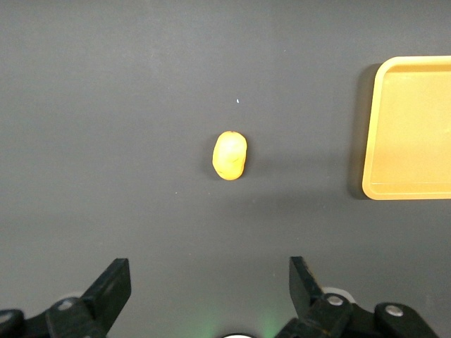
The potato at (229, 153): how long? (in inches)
4 inches
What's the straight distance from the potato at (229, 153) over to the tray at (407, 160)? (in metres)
0.36 metres
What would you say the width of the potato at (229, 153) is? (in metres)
0.06 metres
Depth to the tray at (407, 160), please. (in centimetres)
54 centimetres
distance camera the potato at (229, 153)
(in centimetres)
48 centimetres
